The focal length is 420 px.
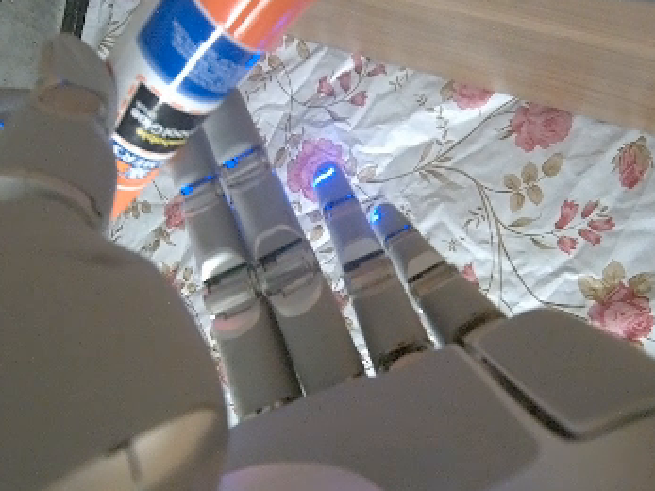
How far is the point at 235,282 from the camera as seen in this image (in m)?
0.115

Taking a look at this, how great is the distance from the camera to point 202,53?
3.91 inches

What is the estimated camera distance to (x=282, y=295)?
109mm

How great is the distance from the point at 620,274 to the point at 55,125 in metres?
0.500

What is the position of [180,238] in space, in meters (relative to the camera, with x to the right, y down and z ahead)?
(-0.231, -0.007, 0.667)

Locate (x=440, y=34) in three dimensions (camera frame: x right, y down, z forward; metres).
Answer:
(0.104, -0.175, 0.403)

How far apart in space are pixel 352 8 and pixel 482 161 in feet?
0.691

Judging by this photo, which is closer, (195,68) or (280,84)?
(195,68)

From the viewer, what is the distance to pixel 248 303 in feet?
0.367

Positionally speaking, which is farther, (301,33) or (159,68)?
(301,33)

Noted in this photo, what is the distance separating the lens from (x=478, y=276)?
0.486 metres

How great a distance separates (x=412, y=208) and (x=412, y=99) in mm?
122

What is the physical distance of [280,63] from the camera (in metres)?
0.602

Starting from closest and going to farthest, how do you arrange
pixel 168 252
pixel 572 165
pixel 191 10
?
pixel 191 10
pixel 572 165
pixel 168 252

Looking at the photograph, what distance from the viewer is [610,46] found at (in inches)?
12.36

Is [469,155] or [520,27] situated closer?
[520,27]

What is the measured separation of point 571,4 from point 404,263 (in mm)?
257

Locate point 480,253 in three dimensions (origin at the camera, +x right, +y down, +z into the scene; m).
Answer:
(0.176, 0.011, 0.487)

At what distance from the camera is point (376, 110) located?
55.0 centimetres

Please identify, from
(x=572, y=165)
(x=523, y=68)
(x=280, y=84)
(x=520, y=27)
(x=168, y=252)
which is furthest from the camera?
(x=168, y=252)

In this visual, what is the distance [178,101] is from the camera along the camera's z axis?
0.349 ft

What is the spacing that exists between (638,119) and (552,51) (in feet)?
0.461

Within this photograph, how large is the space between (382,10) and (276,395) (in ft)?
1.267
